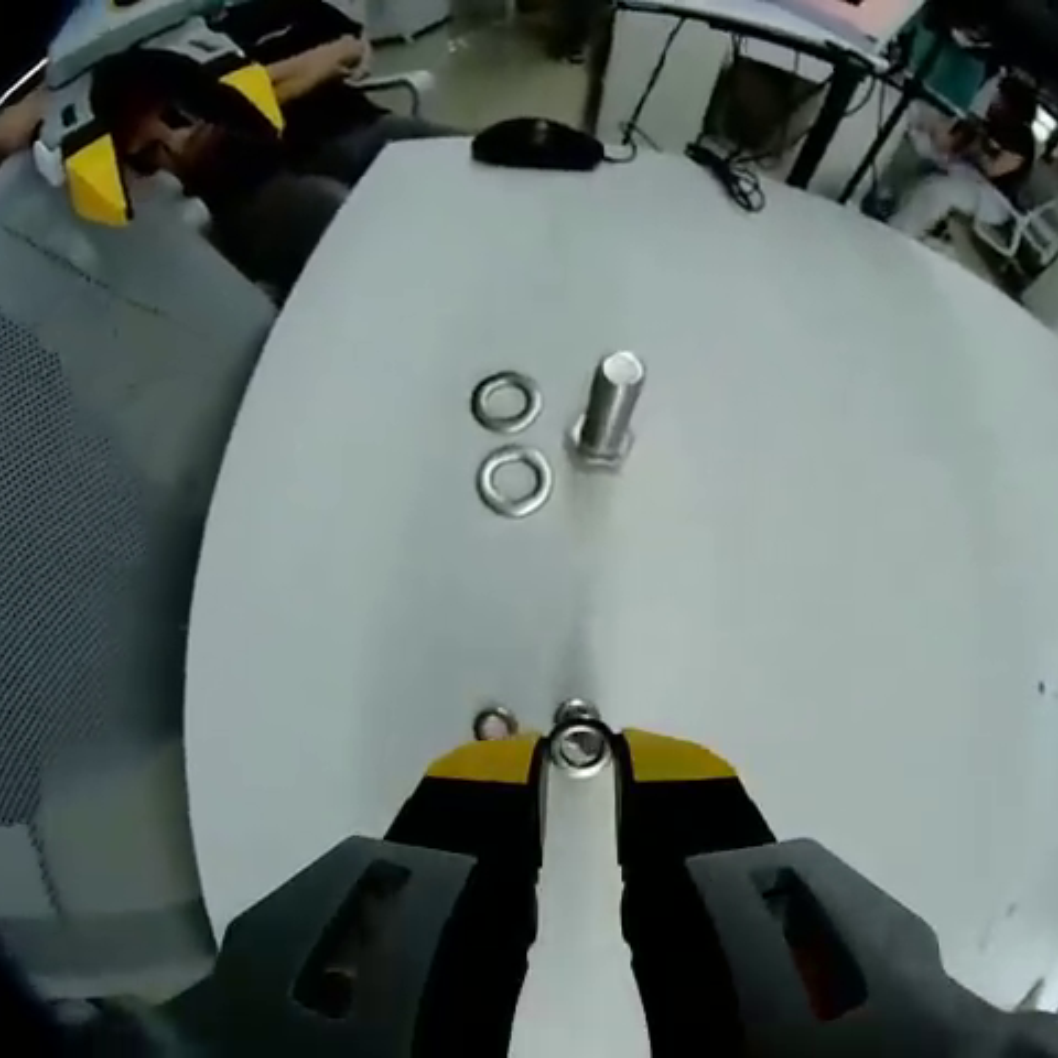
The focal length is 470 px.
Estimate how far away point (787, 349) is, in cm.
26.8
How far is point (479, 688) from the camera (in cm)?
19.5
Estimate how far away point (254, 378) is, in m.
0.23
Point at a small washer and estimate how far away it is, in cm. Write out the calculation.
Position in the image: (505, 380)
Endpoints: (472, 402), (541, 402)
Apparent span = 541 - 472 = 69 px
Physical span ≈ 3.6 cm
Depth = focal length × physical span / apparent span = 470 × 3.6 / 69 = 24.5 cm
